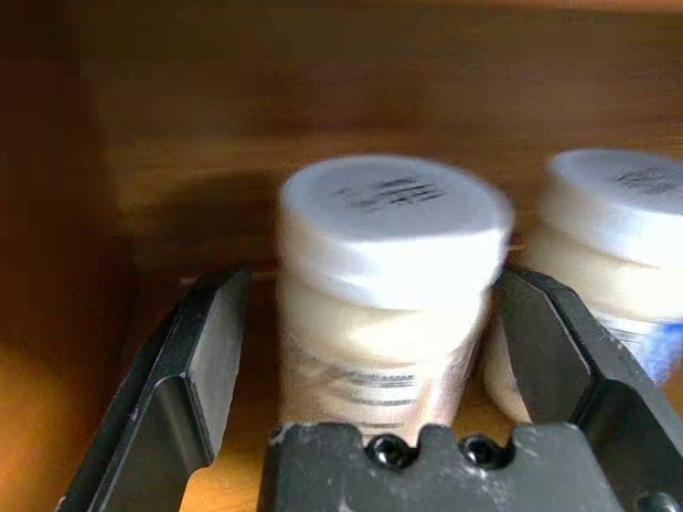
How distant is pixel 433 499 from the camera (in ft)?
0.18

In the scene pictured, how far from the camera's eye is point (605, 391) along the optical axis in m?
0.07

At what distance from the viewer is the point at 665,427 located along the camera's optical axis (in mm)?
62

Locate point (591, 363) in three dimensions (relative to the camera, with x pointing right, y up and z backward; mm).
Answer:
(41, -18, -71)

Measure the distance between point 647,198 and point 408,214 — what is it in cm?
6.9

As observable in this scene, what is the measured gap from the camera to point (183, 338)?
74 millimetres

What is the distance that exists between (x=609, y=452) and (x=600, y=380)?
13 millimetres

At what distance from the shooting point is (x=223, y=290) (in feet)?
0.29

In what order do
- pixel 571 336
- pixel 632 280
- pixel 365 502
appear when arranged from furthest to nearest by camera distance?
pixel 632 280 → pixel 571 336 → pixel 365 502

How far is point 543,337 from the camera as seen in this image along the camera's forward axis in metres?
0.08

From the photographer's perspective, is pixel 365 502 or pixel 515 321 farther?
pixel 515 321

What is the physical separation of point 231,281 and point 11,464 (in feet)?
0.22

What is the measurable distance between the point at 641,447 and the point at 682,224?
0.07 meters

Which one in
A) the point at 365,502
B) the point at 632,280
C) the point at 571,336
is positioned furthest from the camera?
the point at 632,280

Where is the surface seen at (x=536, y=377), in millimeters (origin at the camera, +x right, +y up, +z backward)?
(39, -24, -86)

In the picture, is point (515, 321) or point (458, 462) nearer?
point (458, 462)

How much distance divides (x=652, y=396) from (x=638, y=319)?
0.07 m

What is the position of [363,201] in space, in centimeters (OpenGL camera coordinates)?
(0.5, 1.3, -10.5)

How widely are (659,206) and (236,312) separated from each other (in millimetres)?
109

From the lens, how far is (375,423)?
0.11 meters

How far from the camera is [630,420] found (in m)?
0.07

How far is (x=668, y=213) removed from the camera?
108 mm

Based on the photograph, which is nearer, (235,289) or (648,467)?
(648,467)
